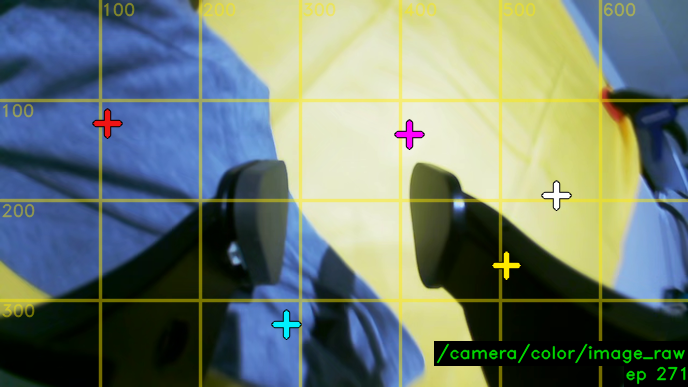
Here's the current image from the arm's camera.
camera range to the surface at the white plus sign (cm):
38
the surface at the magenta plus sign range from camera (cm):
28
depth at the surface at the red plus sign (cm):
16
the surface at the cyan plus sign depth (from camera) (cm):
19
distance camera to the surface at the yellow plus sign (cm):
7
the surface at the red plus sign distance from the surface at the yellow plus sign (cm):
20
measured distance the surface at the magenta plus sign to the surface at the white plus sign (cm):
24
